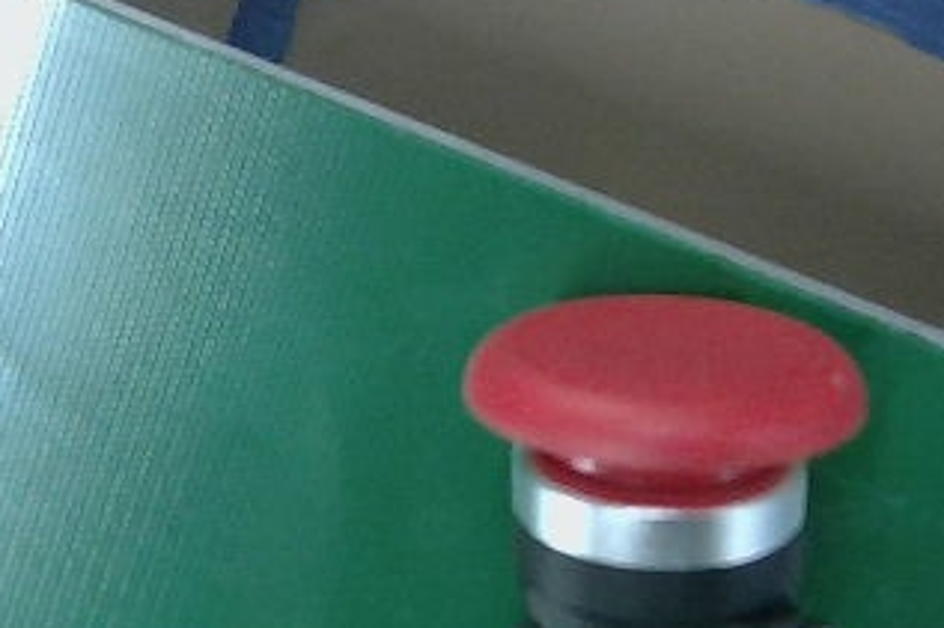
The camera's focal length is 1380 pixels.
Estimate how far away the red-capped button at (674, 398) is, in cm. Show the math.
Real size ≈ 4.1 cm
Edge pixels: (466, 398), (865, 398)
Size in the image = 865 - 466 = 399 px
Distance from the camera = focal length · real size / size in the image = 1380 · 4.1 / 399 = 14.2 cm
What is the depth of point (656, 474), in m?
0.134
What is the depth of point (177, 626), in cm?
16.5
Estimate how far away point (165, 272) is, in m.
0.158
